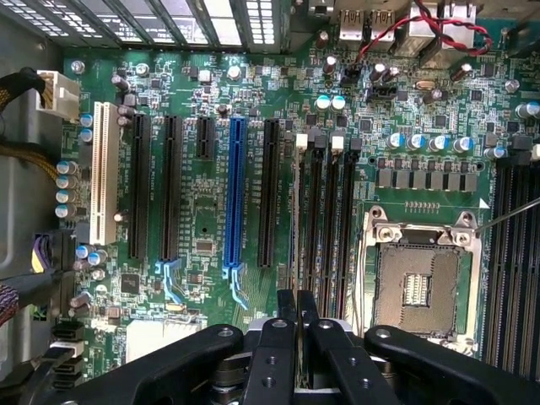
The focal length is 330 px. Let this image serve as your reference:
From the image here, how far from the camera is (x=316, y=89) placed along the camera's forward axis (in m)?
0.21

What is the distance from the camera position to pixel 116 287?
0.710 feet

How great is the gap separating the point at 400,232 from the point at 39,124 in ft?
0.77

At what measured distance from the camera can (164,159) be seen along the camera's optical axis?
20.4 centimetres

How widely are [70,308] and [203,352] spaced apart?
159mm

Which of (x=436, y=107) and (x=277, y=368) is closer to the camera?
(x=277, y=368)

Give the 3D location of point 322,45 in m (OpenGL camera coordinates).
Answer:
(0.032, 0.098, -0.201)

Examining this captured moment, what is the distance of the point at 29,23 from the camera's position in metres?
0.18

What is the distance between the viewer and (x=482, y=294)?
0.680ft

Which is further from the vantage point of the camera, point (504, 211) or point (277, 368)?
point (504, 211)

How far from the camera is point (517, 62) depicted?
202 mm

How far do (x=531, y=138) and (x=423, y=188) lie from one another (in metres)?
0.07

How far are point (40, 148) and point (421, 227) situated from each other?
23.8 centimetres

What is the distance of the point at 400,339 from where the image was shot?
0.10 meters

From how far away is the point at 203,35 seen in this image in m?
0.19

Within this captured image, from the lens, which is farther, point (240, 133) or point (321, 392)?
point (240, 133)

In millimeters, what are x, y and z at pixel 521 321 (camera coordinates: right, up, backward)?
(157, -72, -205)
